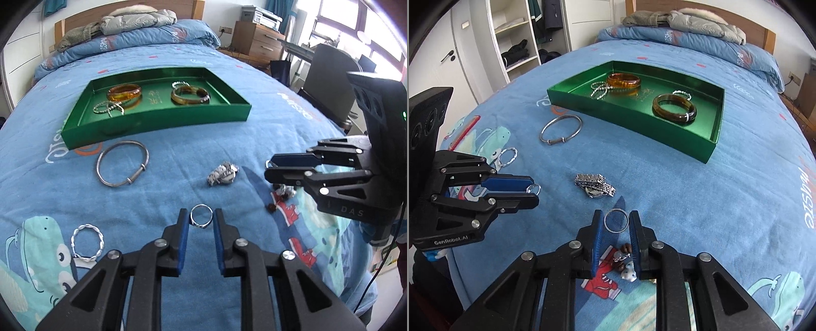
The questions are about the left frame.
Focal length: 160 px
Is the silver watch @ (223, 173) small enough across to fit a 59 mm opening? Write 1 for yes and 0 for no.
1
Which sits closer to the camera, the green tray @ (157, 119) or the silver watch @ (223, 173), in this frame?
silver watch
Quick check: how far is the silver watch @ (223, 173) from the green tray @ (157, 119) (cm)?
11.5
